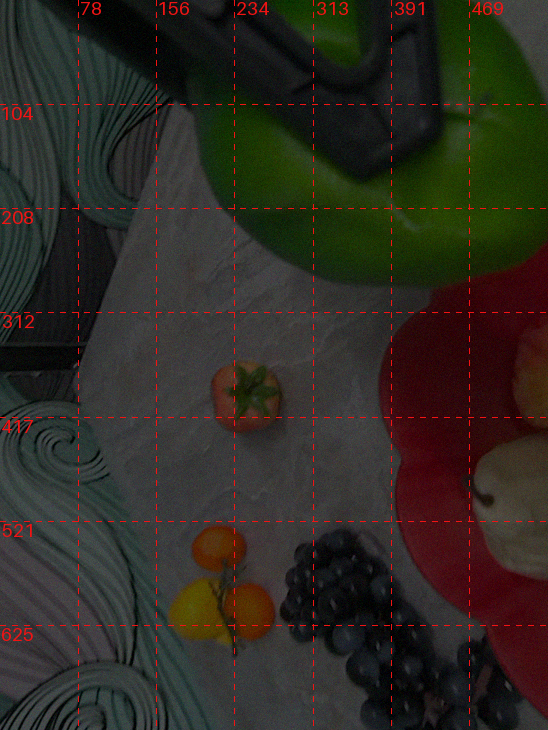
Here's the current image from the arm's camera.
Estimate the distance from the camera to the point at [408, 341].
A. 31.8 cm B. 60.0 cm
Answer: A
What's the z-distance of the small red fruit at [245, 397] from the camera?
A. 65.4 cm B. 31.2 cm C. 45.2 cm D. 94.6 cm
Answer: C
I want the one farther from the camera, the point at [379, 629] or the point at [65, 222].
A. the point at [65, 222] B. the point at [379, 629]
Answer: A
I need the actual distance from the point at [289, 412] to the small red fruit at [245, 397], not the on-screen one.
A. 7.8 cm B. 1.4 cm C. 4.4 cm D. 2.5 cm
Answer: C
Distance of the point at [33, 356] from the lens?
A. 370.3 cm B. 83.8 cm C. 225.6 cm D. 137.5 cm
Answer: B
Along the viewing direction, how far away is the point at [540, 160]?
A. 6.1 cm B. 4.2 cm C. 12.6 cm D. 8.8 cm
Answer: D
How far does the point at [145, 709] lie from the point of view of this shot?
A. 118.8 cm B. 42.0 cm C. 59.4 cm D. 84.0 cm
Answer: C
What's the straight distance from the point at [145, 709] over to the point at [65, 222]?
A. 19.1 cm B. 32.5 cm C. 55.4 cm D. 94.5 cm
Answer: C
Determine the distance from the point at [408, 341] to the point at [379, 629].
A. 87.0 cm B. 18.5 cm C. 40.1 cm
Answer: B
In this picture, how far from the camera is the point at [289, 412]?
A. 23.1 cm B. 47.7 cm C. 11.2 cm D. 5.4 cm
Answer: B
